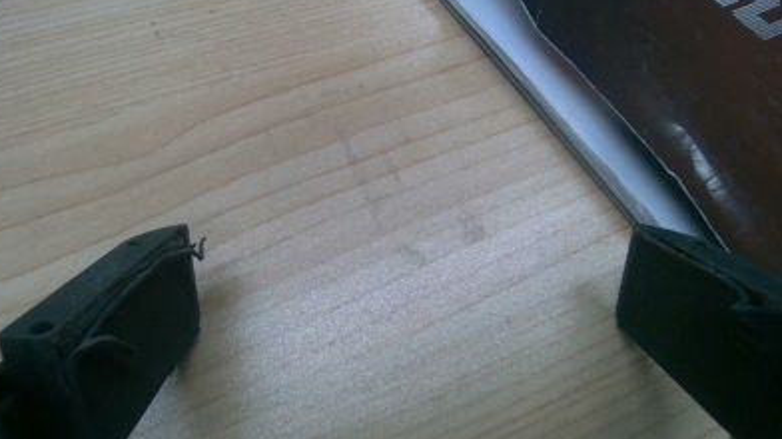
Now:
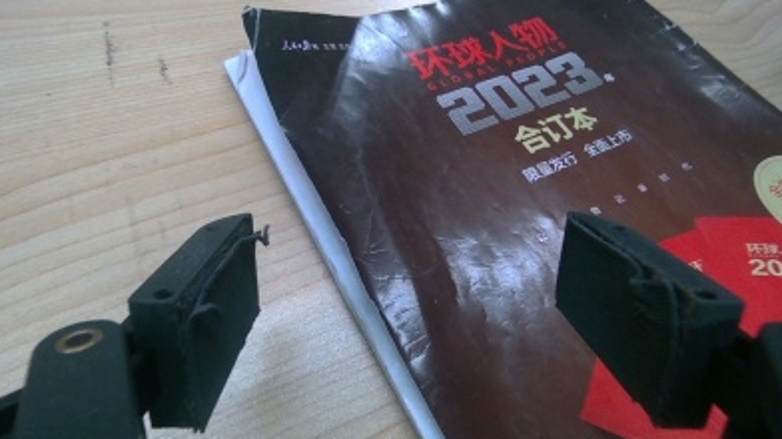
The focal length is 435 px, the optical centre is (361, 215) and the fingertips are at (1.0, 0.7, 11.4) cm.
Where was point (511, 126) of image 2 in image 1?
out of view
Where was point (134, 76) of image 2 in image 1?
out of view
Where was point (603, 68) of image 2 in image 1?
out of view
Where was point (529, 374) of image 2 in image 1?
out of view
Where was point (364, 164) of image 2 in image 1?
[654, 78]
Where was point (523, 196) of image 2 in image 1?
out of view
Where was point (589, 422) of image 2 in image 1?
out of view
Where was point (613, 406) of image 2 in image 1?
out of view
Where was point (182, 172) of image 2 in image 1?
[398, 98]
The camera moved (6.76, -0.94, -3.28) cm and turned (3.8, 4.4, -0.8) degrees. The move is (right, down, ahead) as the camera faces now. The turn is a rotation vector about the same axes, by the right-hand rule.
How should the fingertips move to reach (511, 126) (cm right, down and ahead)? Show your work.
Match in image 1: out of view, so can't triangulate
Depth ~ 17.3 cm
Right of the camera = (x - centre x) * depth / focal length = (511 - 361) * 17.3 / 435 = 6.0 cm
Down from the camera = (y - centre y) * depth / focal length = (126 - 215) * 17.3 / 435 = -3.5 cm
Offset = (right, down, depth) - fingertips = (6.0, -3.5, 17.3) - (1.0, 0.7, 11.4) = (5.0, -4.2, 5.9) cm
Would the fingertips close on that exact spot? no
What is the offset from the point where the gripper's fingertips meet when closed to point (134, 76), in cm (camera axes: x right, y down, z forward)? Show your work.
Match in image 1: out of view, so can't triangulate
Depth ~ 18.2 cm
Right of the camera = (x - centre x) * depth / focal length = (134 - 361) * 18.2 / 435 = -9.5 cm
Down from the camera = (y - centre y) * depth / focal length = (76 - 215) * 18.2 / 435 = -5.8 cm
Offset = (right, down, depth) - fingertips = (-9.5, -5.8, 18.2) - (1.0, 0.7, 11.4) = (-10.5, -6.5, 6.8) cm
Would the fingertips close on that exact spot? no
